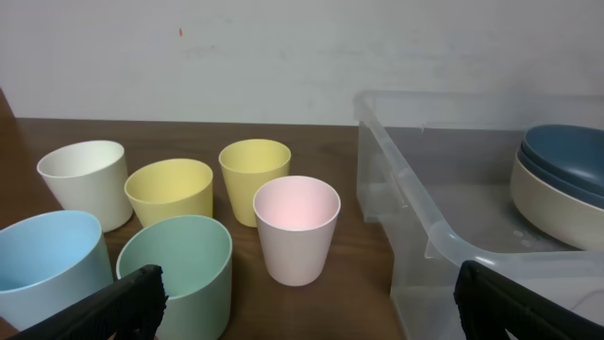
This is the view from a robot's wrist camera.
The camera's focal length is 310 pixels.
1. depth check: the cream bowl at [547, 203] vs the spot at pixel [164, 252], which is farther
It would be the cream bowl at [547, 203].
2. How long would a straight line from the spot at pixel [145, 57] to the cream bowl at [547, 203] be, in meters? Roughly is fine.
About 0.62 m, straight-line.
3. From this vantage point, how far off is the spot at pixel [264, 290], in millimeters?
Its depth is about 283 mm.
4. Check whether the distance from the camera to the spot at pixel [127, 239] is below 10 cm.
no
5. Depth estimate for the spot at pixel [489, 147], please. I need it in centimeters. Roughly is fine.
Depth: 40 cm.
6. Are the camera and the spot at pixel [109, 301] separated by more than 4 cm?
yes
